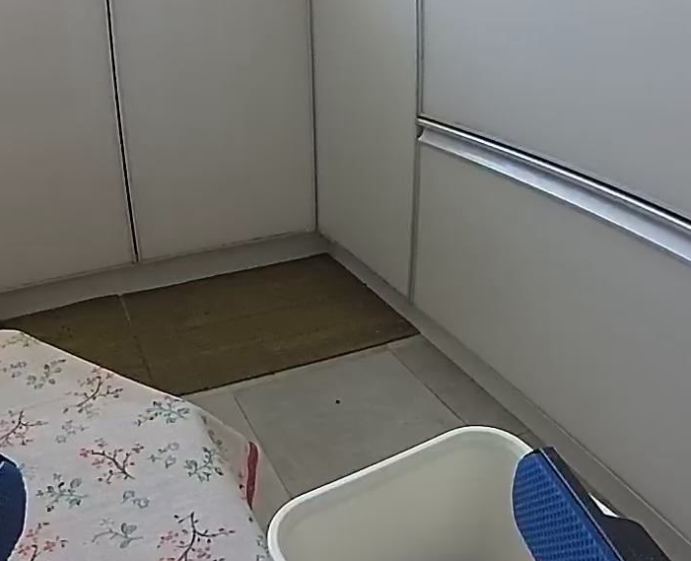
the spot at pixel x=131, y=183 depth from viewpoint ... 1128 millimeters
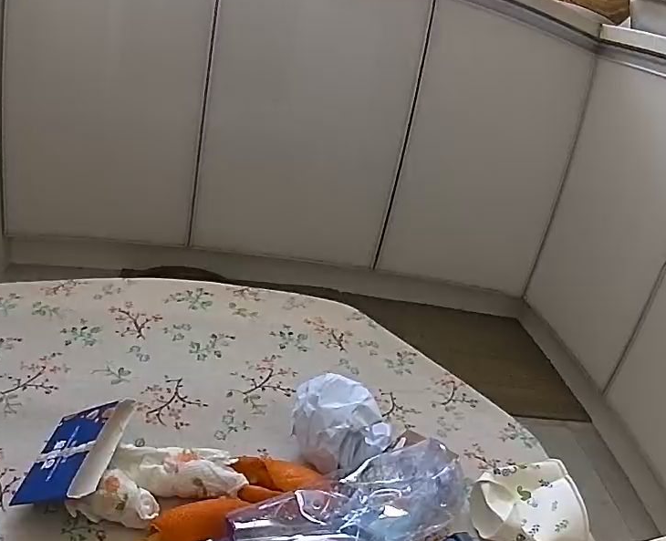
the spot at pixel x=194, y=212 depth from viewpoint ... 1116 millimeters
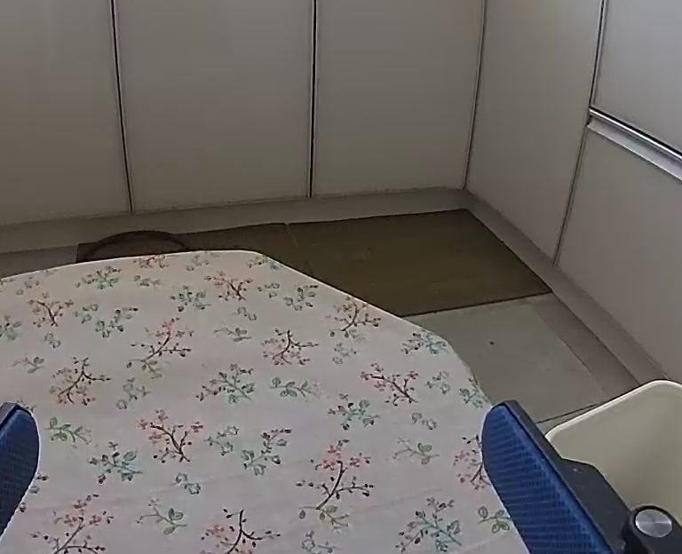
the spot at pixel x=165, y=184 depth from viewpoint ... 1120 millimeters
